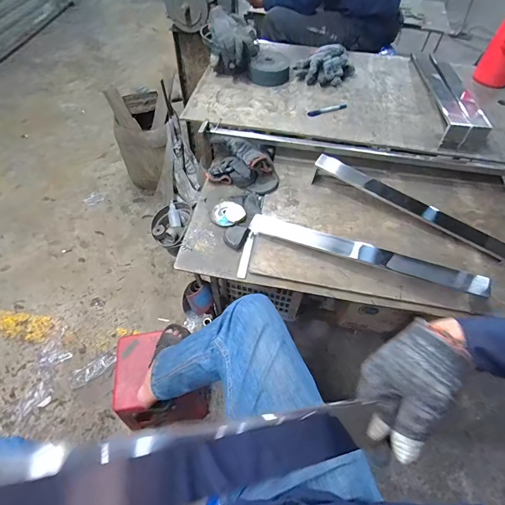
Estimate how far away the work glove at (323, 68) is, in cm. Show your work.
Endpoints: (292, 67), (354, 67)
Physical size ≈ 20.9 cm
Apparent size = 354 − 292 = 62 px
Focal length ≈ 310 px
Depth = focal length × physical size / apparent size = 310 × 20.9 / 62 = 104.5 cm
